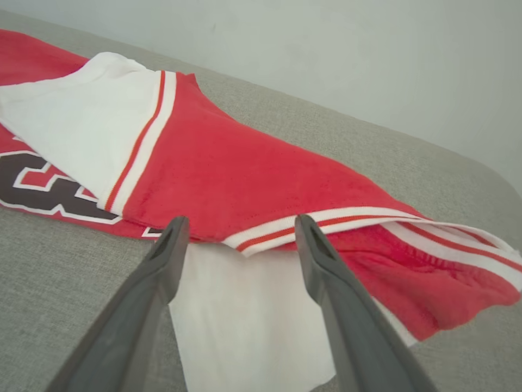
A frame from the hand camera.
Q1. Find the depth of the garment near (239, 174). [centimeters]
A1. approx. 17.9 cm

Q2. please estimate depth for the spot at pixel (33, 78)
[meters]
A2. approx. 0.202 m

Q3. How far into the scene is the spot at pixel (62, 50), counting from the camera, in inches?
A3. approx. 9.2 in

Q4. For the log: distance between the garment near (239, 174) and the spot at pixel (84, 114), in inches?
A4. approx. 4.8 in

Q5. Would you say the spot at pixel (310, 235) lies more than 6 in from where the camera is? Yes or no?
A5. no

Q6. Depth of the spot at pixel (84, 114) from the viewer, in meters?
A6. approx. 0.190 m

